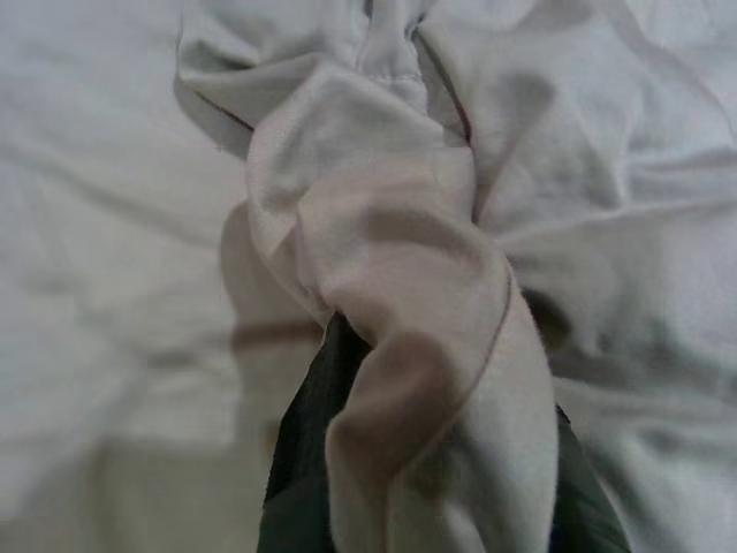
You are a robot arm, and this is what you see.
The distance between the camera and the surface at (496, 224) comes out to 0.094 meters.
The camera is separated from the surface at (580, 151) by 0.092 meters.
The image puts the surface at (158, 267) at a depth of 0.123 meters.
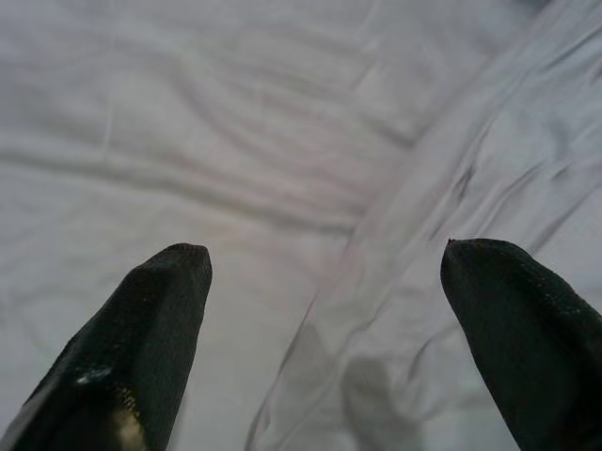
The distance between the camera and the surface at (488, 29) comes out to 0.360 meters.
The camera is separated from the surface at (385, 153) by 0.264 meters.
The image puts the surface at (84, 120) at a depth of 0.248 meters.
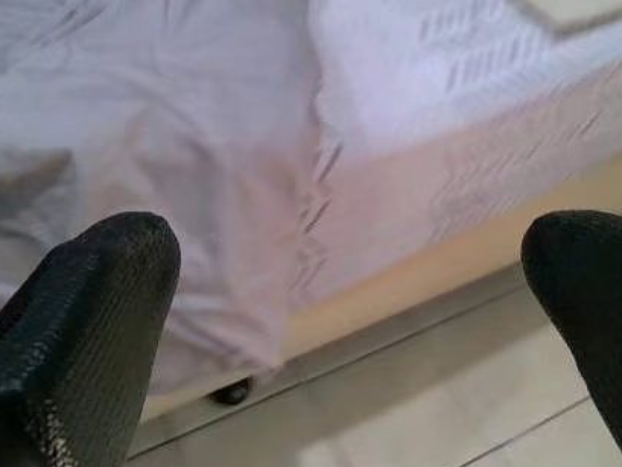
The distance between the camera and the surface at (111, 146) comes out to 0.409 meters.
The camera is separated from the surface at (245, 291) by 0.460 meters.
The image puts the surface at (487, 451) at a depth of 0.811 meters.
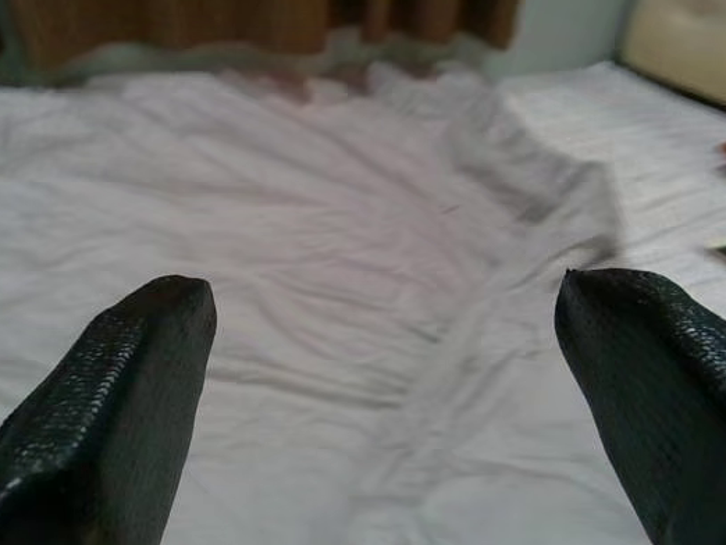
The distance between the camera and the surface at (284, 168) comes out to 0.784 meters.
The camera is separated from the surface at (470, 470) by 0.377 meters.
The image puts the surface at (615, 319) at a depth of 0.085 meters.
